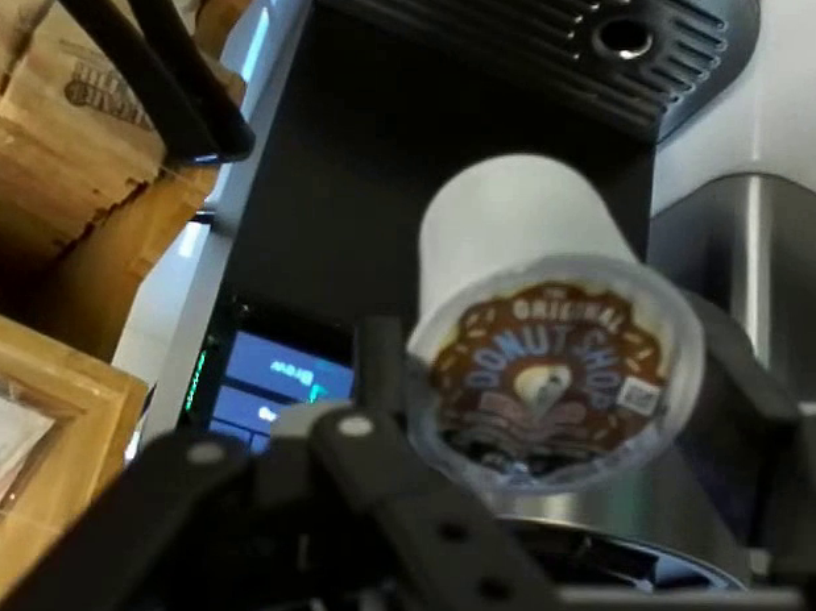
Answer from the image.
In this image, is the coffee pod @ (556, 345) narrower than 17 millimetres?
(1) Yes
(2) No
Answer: 2
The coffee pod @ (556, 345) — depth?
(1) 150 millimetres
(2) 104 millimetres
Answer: 1
